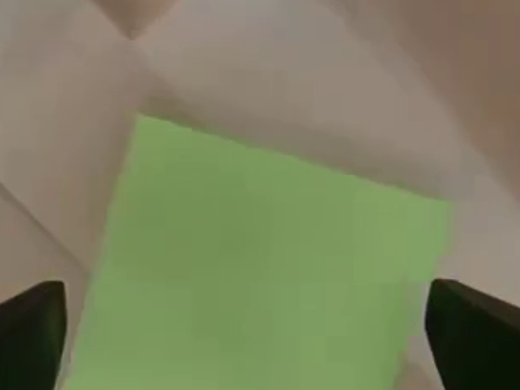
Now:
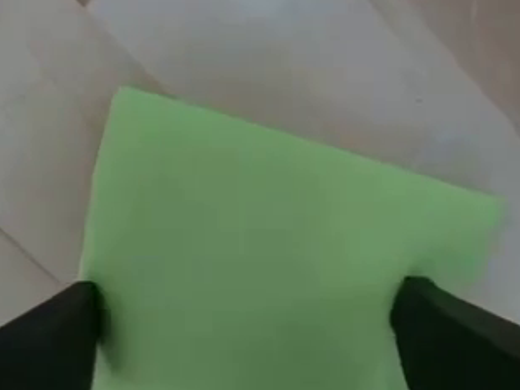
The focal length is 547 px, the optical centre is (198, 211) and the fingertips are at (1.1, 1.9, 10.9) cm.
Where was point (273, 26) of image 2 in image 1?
[280, 65]
